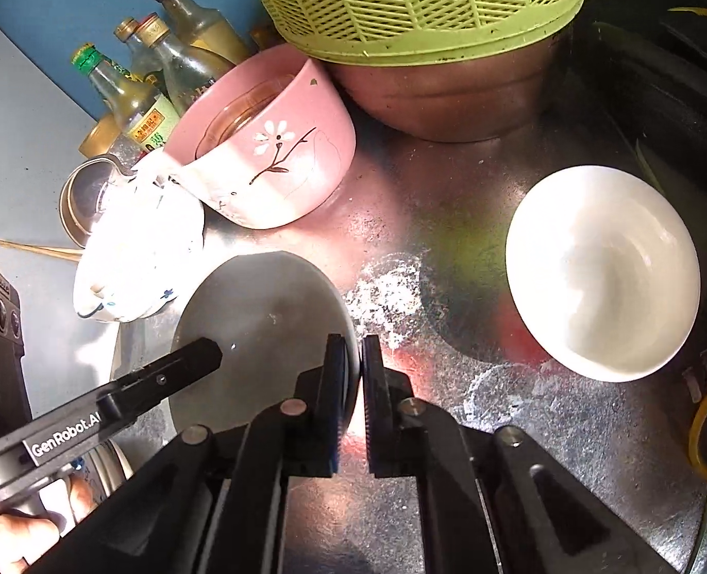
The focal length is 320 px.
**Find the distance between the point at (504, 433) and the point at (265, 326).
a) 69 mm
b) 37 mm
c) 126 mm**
c) 126 mm

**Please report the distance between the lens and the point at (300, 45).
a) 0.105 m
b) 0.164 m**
b) 0.164 m

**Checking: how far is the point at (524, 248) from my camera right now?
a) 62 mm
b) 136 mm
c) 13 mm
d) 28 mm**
b) 136 mm

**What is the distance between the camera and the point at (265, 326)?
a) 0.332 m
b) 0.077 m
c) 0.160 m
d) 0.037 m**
c) 0.160 m

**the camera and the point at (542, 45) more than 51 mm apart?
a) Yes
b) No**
a) Yes

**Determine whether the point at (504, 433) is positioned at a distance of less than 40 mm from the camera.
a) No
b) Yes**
a) No

